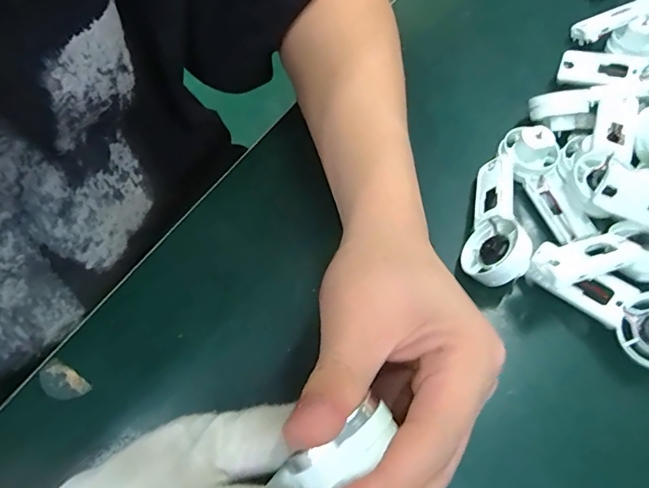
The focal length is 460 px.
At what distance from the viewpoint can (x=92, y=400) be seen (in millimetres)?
253

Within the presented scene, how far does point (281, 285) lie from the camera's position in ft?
0.91

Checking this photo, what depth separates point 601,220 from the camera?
0.913 ft

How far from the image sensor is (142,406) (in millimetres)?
243

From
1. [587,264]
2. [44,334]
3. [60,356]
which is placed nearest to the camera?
[587,264]

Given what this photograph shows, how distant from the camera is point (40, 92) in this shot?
0.23 meters

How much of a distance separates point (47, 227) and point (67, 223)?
12mm

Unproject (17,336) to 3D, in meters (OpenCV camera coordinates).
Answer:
(-0.186, 0.056, 0.285)

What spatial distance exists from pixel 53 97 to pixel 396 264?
0.19m

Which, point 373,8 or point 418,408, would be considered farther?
point 373,8

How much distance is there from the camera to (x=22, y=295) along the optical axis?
288 millimetres

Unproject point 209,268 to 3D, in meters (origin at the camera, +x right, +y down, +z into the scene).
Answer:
(-0.071, 0.015, 0.287)

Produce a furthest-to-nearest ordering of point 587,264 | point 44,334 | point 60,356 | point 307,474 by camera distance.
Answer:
point 44,334 → point 60,356 → point 587,264 → point 307,474

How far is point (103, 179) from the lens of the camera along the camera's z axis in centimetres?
31.8

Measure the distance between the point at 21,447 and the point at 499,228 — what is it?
287mm

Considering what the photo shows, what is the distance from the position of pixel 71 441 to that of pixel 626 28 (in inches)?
19.07

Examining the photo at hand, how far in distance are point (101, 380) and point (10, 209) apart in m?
0.12

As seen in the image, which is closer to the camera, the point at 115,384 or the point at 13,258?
the point at 115,384

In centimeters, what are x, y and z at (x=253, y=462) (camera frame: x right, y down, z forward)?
(-2.4, 7.5, 15.8)

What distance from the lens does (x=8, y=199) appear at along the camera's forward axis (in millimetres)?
275

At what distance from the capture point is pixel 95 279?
1.062 feet

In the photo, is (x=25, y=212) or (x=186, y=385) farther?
(x=25, y=212)

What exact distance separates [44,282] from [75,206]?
0.05 meters
